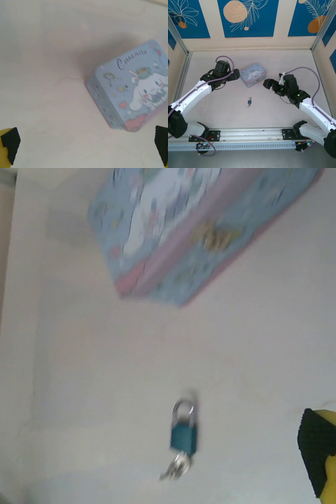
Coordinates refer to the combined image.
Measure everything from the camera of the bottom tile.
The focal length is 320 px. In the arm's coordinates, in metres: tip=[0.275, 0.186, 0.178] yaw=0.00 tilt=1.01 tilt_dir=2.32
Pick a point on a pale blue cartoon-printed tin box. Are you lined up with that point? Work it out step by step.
Pale blue cartoon-printed tin box: at (198, 207)
Where the gripper would land if lowered vertically: (334, 398)
Error right in the image: about -0.049 m
Error up in the image: about 0.129 m
Image right, in the arm's axes = (cos(yaw), sin(yaw)) = (cos(0.00), sin(0.00)) = (1.000, 0.000)
Image up, in the arm's axes = (-sin(yaw), cos(yaw)) = (0.000, 1.000)
Move = error right * image right + error up * image up = -0.049 * (1.000, 0.000) + 0.129 * (0.000, 1.000) = (-0.049, 0.129) m
Goal = tip + move = (0.275, 0.186) + (-0.049, 0.129) = (0.226, 0.315) m
Length of the move = sqrt((-0.049)^2 + 0.129^2) = 0.138 m
Lined up (within 0.02 m)? 0.138 >= 0.02, so no
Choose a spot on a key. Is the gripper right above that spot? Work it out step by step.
Key: at (174, 468)
Where the gripper would land if lowered vertically: (334, 398)
Error right in the image: about -0.142 m
Error up in the image: about -0.070 m
Image right, in the arm's axes = (cos(yaw), sin(yaw)) = (cos(0.00), sin(0.00)) = (1.000, 0.000)
Image up, in the arm's axes = (-sin(yaw), cos(yaw)) = (0.000, 1.000)
Move = error right * image right + error up * image up = -0.142 * (1.000, 0.000) + (-0.070) * (0.000, 1.000) = (-0.142, -0.070) m
Goal = tip + move = (0.275, 0.186) + (-0.142, -0.070) = (0.133, 0.116) m
Length of the move = sqrt((-0.142)^2 + (-0.070)^2) = 0.158 m
Lined up (within 0.02 m)? 0.158 >= 0.02, so no
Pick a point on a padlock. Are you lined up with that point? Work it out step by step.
Padlock: at (182, 430)
Where the gripper would land if lowered vertically: (334, 398)
Error right in the image: about -0.125 m
Error up in the image: about -0.033 m
Image right, in the arm's axes = (cos(yaw), sin(yaw)) = (cos(0.00), sin(0.00)) = (1.000, 0.000)
Image up, in the arm's axes = (-sin(yaw), cos(yaw)) = (0.000, 1.000)
Move = error right * image right + error up * image up = -0.125 * (1.000, 0.000) + (-0.033) * (0.000, 1.000) = (-0.125, -0.033) m
Goal = tip + move = (0.275, 0.186) + (-0.125, -0.033) = (0.150, 0.153) m
Length of the move = sqrt((-0.125)^2 + (-0.033)^2) = 0.129 m
Lined up (within 0.02 m)? 0.129 >= 0.02, so no
